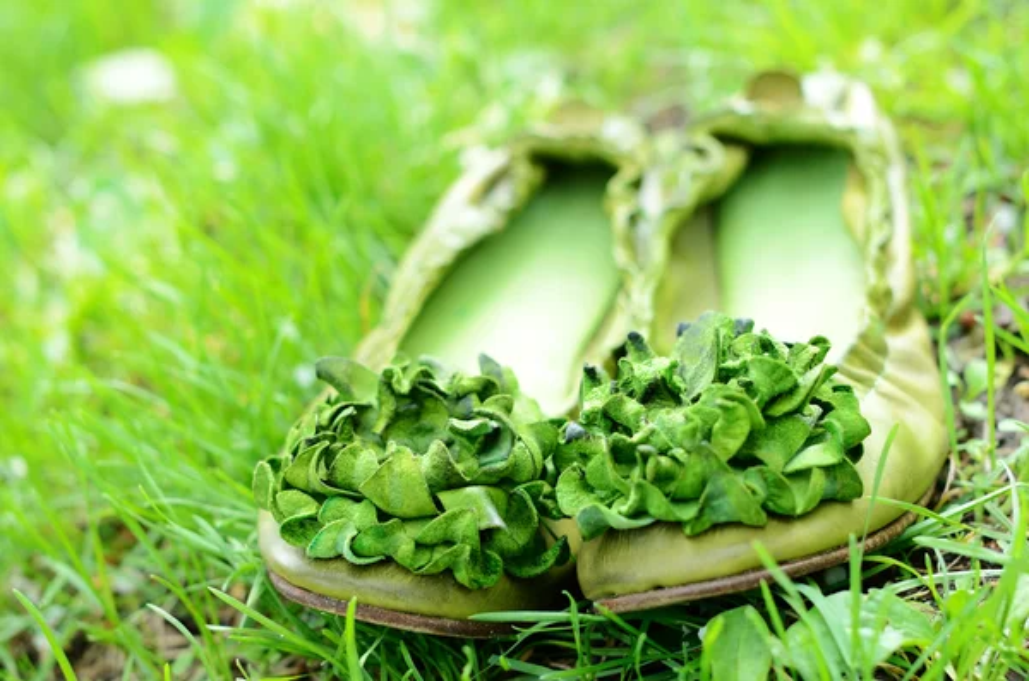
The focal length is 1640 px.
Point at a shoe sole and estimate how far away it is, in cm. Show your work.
Location: (758, 575)
Edges: (594, 602), (933, 496)
Span in the image = √((933 − 594)² + (602 − 496)²) = 355 px
Physical span ≈ 8.0 cm
Distance from the camera = focal length × physical span / span in the image = 1640 × 8.0 / 355 = 37.0 cm
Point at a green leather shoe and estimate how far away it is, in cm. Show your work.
Location: (794, 280)
Edges: (753, 584), (820, 79)
Span in the image = √((820 − 753)² + (584 − 79)²) = 509 px
Physical span ≈ 15.0 cm
Distance from the camera = focal length × physical span / span in the image = 1640 × 15.0 / 509 = 48.3 cm
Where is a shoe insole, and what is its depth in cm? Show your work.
Location: (530, 290)
Edges: (469, 371), (611, 172)
Span in the image = √((611 − 469)² + (371 − 172)²) = 244 px
Physical span ≈ 7.5 cm
Distance from the camera = focal length × physical span / span in the image = 1640 × 7.5 / 244 = 50.4 cm
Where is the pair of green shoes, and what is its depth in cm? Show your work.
Location: (655, 383)
Edges: (264, 558), (908, 229)
Span in the image = √((908 − 264)² + (558 − 229)²) = 723 px
Physical span ≈ 17.9 cm
Distance from the camera = focal length × physical span / span in the image = 1640 × 17.9 / 723 = 40.6 cm
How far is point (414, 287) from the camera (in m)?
0.487
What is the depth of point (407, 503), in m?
0.383
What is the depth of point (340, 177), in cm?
61.3
